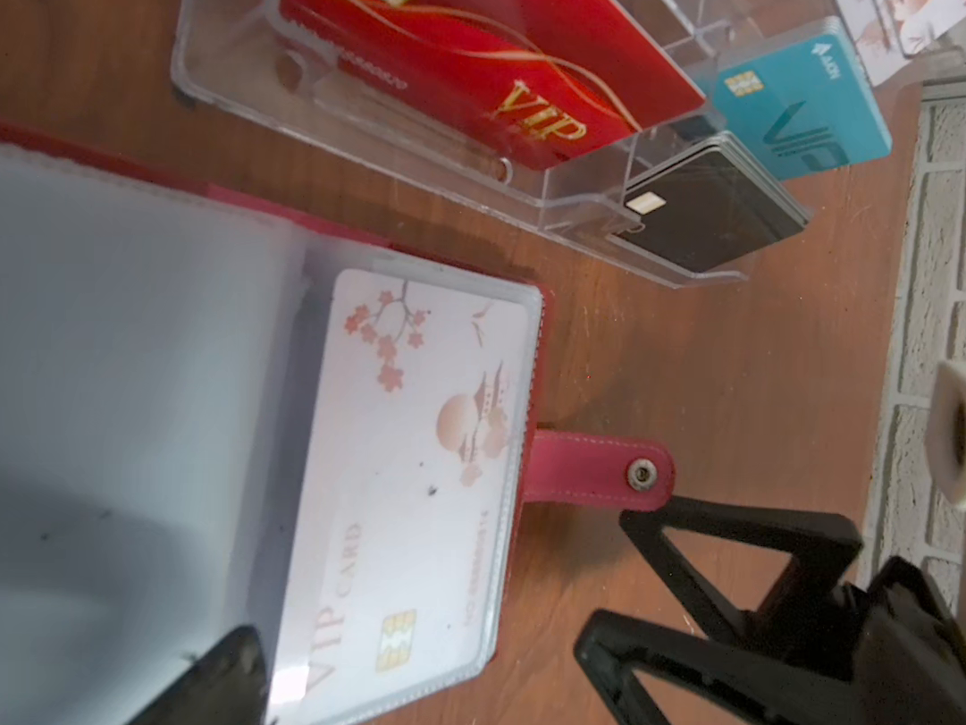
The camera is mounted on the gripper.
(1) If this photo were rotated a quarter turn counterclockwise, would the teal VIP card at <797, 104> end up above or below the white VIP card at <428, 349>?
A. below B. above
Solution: B
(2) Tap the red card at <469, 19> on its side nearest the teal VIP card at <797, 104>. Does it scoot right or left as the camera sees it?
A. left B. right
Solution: A
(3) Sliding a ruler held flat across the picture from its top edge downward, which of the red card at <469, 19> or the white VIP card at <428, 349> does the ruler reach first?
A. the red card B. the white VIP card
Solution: A
